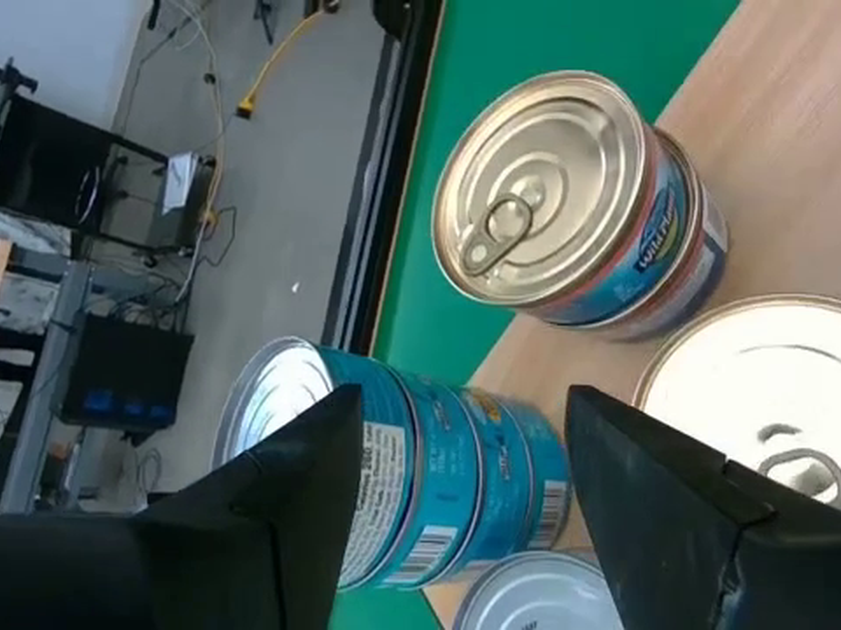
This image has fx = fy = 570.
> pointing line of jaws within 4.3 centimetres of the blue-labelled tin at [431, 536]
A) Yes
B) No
B) No
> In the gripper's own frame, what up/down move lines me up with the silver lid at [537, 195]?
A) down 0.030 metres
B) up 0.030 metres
B) up 0.030 metres
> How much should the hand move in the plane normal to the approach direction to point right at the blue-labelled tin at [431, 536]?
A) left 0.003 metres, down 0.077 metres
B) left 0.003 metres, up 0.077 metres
A) left 0.003 metres, down 0.077 metres
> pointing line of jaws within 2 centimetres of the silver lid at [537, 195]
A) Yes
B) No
B) No
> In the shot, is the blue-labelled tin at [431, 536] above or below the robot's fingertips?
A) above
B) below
B) below
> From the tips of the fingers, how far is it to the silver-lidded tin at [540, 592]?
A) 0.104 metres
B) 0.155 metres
A) 0.104 metres
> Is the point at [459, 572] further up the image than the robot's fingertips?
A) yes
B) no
B) no
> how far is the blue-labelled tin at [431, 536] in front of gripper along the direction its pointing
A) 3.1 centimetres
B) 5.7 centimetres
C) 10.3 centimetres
B) 5.7 centimetres
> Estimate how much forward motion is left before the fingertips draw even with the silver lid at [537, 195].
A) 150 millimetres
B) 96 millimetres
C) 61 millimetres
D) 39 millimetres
B) 96 millimetres
